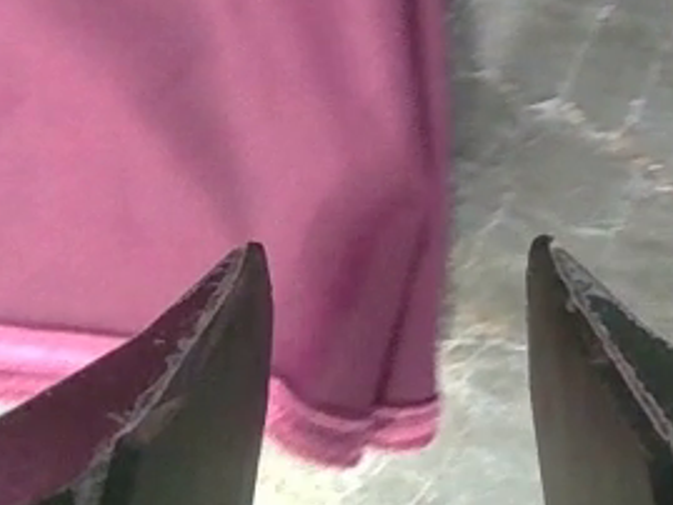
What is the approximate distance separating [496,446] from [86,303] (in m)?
0.07

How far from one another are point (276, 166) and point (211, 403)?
0.265 feet

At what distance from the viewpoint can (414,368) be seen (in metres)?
0.19

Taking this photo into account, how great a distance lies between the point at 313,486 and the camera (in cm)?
20.1

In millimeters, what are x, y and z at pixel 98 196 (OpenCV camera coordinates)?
(-39, -10, 183)

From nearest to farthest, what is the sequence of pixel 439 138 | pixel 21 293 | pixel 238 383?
pixel 238 383, pixel 439 138, pixel 21 293

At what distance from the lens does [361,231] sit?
17.6cm

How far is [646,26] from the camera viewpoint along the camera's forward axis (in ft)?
0.52

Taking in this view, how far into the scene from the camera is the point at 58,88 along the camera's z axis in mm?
176

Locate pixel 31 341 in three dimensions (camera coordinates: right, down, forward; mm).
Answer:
(-53, 15, 195)

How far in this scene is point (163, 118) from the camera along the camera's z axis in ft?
0.57

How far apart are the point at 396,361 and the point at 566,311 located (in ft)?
0.24

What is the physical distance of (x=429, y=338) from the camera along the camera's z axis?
0.603 feet

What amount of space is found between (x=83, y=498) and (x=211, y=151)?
111mm

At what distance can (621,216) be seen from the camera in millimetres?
171

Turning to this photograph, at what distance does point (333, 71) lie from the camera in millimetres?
168

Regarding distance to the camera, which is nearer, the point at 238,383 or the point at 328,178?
the point at 238,383

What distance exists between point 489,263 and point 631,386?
0.09 metres

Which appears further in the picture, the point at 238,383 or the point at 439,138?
the point at 439,138

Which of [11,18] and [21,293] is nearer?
[11,18]

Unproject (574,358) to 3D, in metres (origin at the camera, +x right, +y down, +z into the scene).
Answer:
(0.023, 0.010, 0.104)

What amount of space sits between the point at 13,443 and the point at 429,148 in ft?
0.32

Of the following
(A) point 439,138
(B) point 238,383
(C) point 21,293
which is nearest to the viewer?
(B) point 238,383
